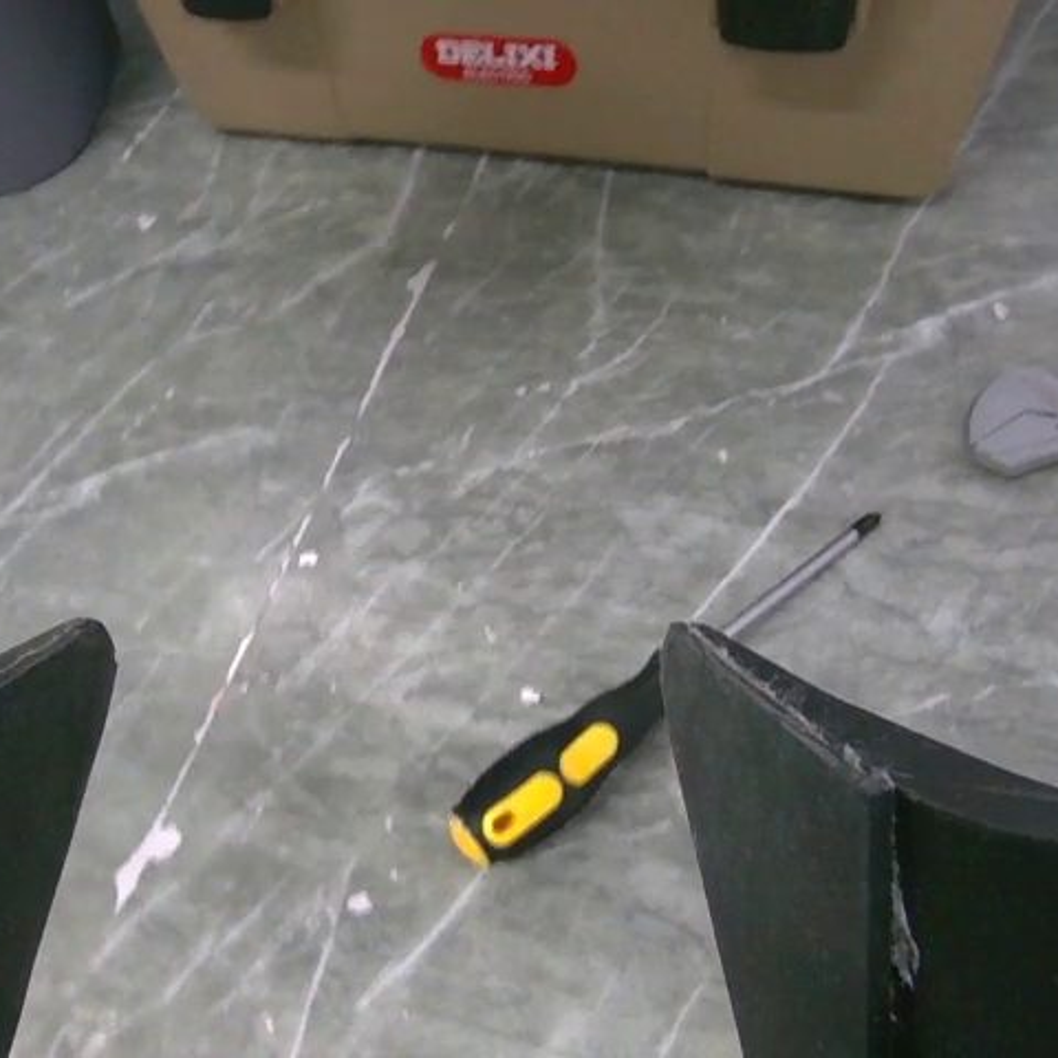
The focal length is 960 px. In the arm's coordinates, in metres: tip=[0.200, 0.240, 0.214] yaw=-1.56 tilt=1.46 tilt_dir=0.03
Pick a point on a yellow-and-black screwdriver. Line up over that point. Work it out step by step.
Yellow-and-black screwdriver: pixel (532, 792)
Where the gripper would land: (542, 915)
Error right in the image ≈ 0.002 m
Error up in the image ≈ 0.032 m
Image right, in the arm's axes = (cos(yaw), sin(yaw)) = (cos(-1.56), sin(-1.56)) = (0.011, -1.000)
Image up, in the arm's axes = (-sin(yaw), cos(yaw)) = (1.000, 0.011)
Move = error right · image right + error up · image up = 0.002 · (0.011, -1.000) + 0.032 · (1.000, 0.011) = (0.032, -0.002) m
Target = tip + move = (0.200, 0.240) + (0.032, -0.002) = (0.232, 0.238) m
Distance to move = √(0.032² + (-0.002)²) = 0.032 m
Lined up to begin with (within 0.02 m)? 0.032 ≥ 0.02, so no
